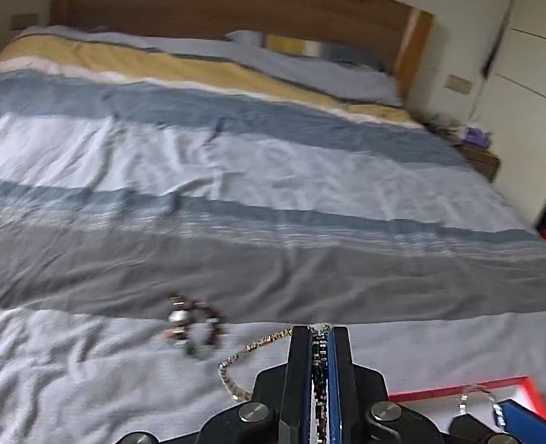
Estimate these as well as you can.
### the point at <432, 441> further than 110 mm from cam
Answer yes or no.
no

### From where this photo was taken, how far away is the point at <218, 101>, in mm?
roughly 1080 mm

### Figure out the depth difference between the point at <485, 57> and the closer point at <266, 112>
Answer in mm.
roughly 684 mm

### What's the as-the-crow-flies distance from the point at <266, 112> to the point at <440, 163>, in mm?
roughly 541 mm

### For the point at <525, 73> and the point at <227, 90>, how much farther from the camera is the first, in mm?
roughly 340 mm

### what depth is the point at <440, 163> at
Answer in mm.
roughly 1041 mm

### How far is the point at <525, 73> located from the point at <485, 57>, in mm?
roughly 313 mm

